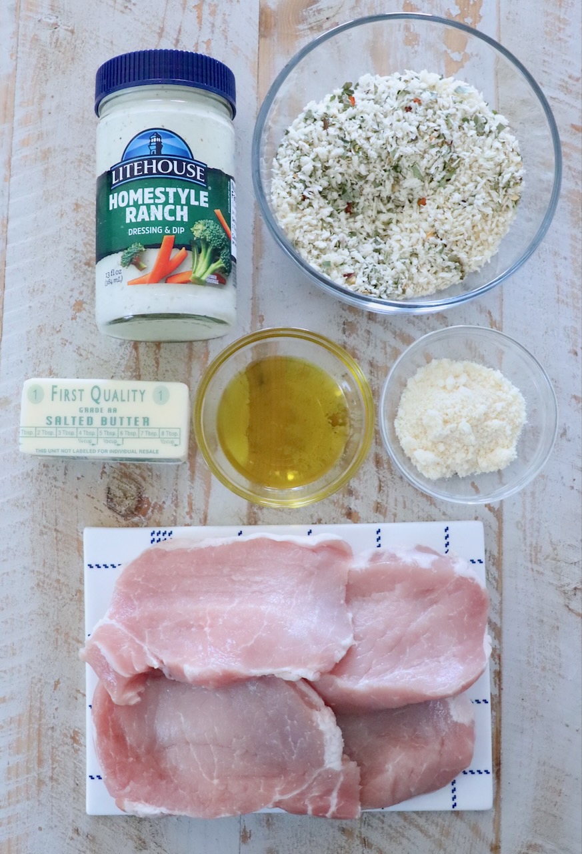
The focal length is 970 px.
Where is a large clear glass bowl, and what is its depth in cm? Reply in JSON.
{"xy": [447, 61], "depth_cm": 50.1}
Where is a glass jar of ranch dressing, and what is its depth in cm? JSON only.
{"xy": [167, 197], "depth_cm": 45.0}
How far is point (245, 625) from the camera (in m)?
0.479
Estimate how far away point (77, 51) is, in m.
0.512
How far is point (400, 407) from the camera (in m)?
0.502
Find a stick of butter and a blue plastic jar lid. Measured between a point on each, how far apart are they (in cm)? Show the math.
Stick of butter: pixel (105, 419), depth ≈ 48.5 cm
Blue plastic jar lid: pixel (165, 73), depth ≈ 44.7 cm
Gap across the image ≈ 16.2 cm
Depth gap = 48.5 − 44.7 = 3.8 cm
Total distance = √(gap across the image² + depth gap²) = √(16.2² + 3.8²) = 16.6 cm
